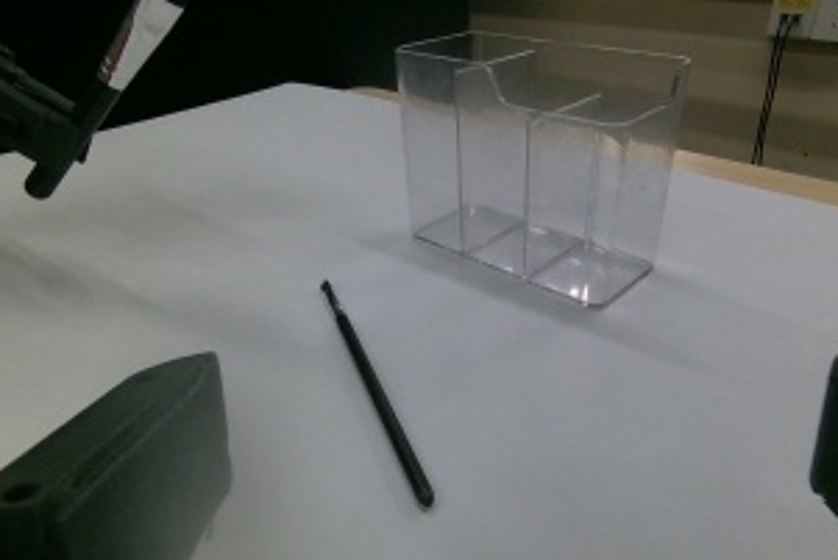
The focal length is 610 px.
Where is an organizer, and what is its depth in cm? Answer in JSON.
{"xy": [541, 118], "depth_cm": 24.9}
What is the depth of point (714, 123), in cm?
141.9
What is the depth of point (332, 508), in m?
0.193
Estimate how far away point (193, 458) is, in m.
0.076
